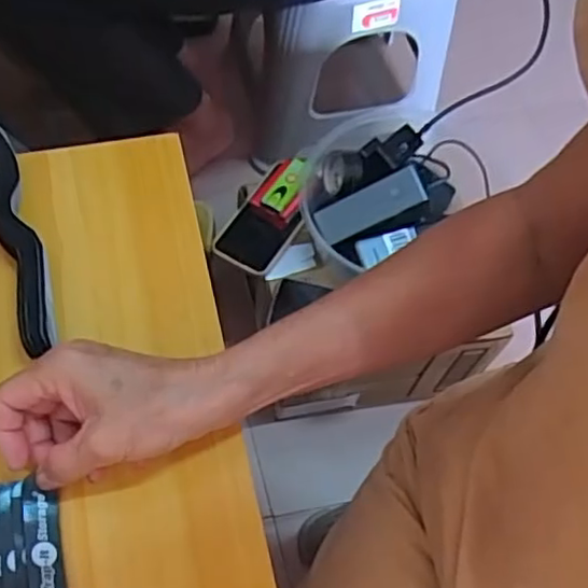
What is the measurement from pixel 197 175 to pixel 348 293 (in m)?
0.781

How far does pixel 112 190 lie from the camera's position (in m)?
0.453

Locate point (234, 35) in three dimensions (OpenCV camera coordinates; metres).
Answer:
(-0.098, -0.397, 1.092)

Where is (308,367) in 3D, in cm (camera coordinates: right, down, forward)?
(0.7, 3.9, 35.0)

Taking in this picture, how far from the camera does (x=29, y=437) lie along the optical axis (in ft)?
1.113

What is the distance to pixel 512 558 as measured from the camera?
0.316 meters

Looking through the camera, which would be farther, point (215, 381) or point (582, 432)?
point (215, 381)

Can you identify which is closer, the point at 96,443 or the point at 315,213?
the point at 96,443

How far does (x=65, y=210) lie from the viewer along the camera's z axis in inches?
17.49

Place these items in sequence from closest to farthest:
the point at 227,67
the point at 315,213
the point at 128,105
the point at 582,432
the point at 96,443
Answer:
the point at 582,432, the point at 96,443, the point at 315,213, the point at 128,105, the point at 227,67

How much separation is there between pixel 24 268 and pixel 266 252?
448 mm

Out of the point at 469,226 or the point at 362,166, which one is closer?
the point at 469,226

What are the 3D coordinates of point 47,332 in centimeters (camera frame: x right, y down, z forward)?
(-14.4, 2.2, 37.5)

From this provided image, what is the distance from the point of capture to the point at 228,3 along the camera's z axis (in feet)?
2.740

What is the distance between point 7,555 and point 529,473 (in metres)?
0.260

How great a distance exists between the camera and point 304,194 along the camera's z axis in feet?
2.773

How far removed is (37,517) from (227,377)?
130 millimetres

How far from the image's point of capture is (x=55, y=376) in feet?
1.031

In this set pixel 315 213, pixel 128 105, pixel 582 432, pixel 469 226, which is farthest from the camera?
pixel 128 105

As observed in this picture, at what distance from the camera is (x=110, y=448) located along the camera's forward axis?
0.308m

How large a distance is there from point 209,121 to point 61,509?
883 mm

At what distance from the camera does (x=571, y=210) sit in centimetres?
33.4

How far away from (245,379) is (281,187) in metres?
0.535
